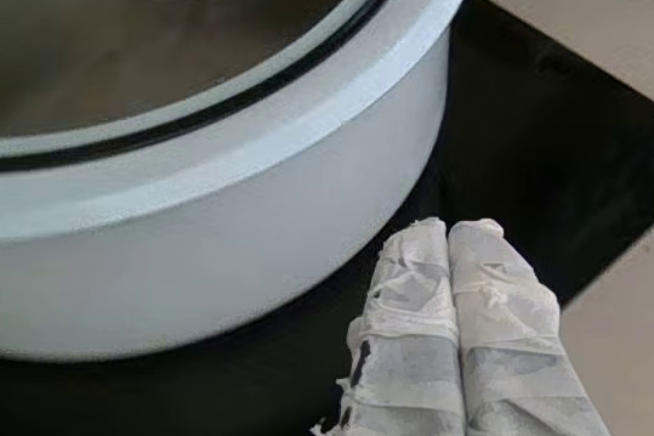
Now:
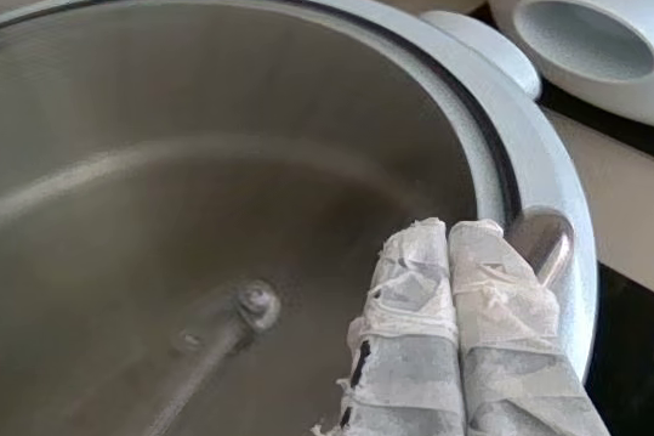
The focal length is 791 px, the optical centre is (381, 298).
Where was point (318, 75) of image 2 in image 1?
out of view
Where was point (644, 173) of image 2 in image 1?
out of view
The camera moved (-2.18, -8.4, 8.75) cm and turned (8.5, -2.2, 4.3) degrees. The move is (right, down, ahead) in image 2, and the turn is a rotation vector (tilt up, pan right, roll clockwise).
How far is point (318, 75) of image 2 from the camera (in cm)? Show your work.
Same point in image 1: out of view, so can't triangulate
Estimated depth ≈ 33.1 cm
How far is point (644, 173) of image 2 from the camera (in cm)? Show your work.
Same point in image 1: out of view, so can't triangulate
Estimated depth ≈ 43.2 cm
